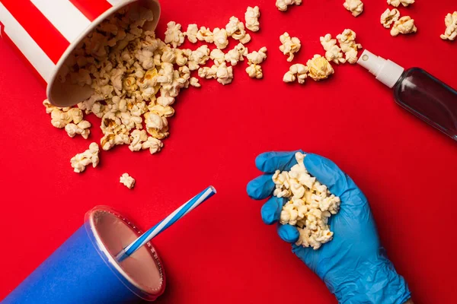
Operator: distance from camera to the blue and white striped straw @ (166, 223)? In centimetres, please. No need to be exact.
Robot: 63
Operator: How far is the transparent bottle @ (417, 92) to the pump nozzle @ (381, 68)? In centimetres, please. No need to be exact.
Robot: 4
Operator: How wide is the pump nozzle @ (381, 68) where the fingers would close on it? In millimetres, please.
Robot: 19
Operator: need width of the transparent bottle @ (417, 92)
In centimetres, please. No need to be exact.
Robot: 4
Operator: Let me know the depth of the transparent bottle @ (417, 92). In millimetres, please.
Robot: 693
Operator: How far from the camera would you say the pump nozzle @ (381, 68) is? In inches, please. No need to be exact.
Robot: 27
